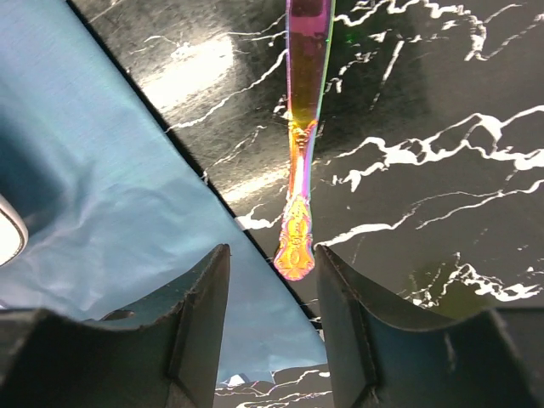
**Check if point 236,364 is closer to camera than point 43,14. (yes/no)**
No

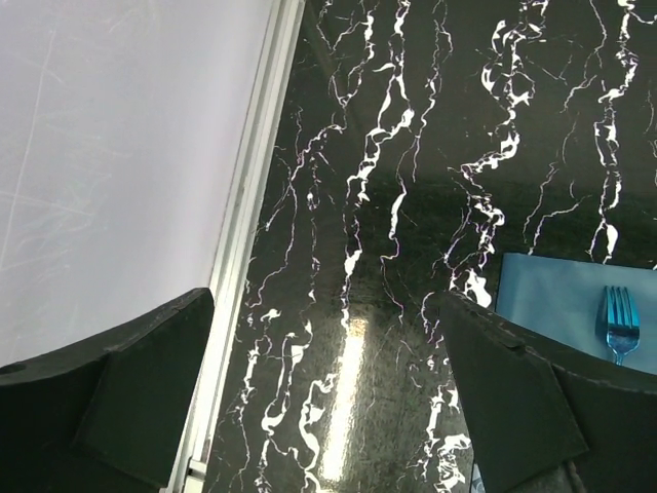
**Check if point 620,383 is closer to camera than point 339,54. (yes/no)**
Yes

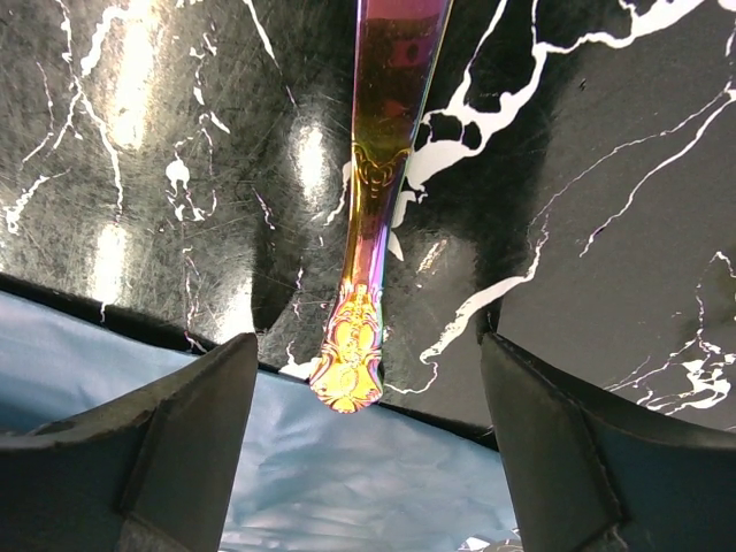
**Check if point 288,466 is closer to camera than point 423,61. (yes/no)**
No

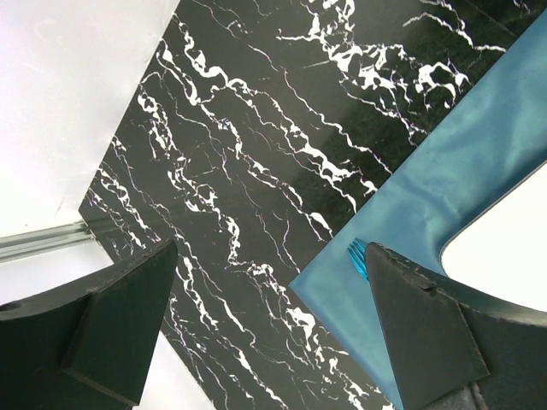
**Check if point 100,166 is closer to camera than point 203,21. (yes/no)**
No

